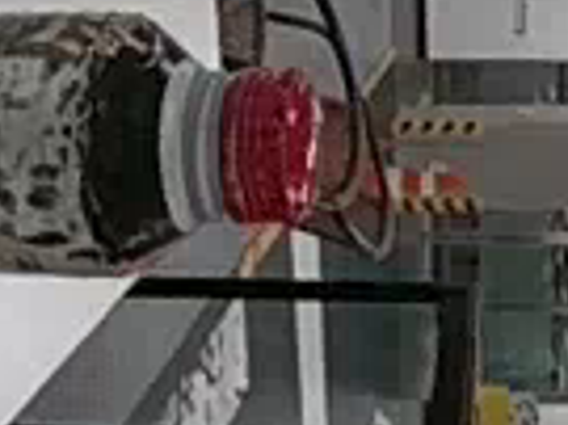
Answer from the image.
What's the camera's distance to the red cap at (271, 145) in meters? Leave out the unit. -> 0.22
Tell me if point (191, 317) is nearer to the camera than 4 metres. Return a boolean. -> True
So how far is point (288, 115) from point (532, 296) in meters? Leave out the unit. -> 8.28
Depth-wise, point (456, 35) or point (65, 90): which comes first? -> point (65, 90)
